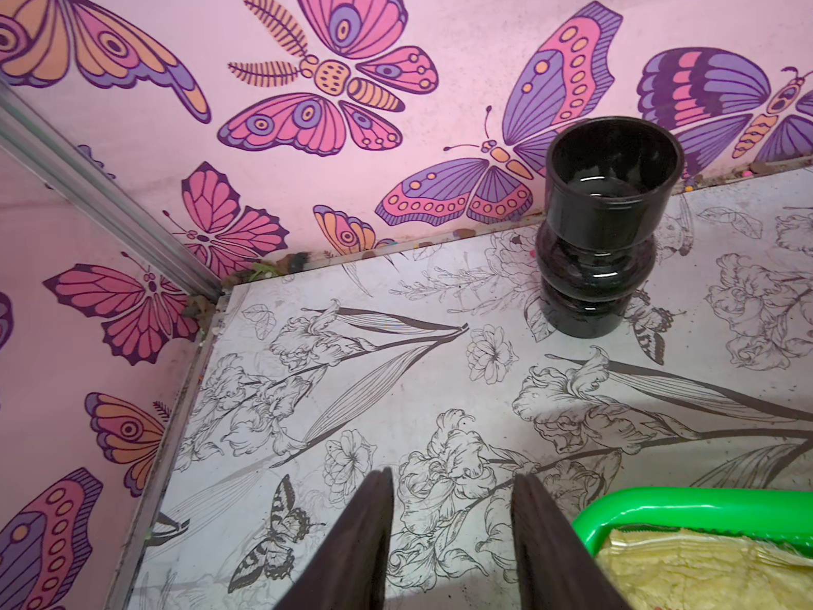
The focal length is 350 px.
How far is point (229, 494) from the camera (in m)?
0.348
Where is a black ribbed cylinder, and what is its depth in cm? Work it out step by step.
Location: (616, 159)
Edge pixels: (563, 331), (628, 117)
Size in the image = √((628 - 563)² + (331 - 117)²) = 224 px
Actual size ≈ 18.9 cm
Depth = focal length · actual size / size in the image = 350 · 18.9 / 224 = 29.5 cm
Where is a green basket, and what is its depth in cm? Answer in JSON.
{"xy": [784, 518], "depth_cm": 19.3}
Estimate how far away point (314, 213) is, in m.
0.475
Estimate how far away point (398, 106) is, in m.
0.381
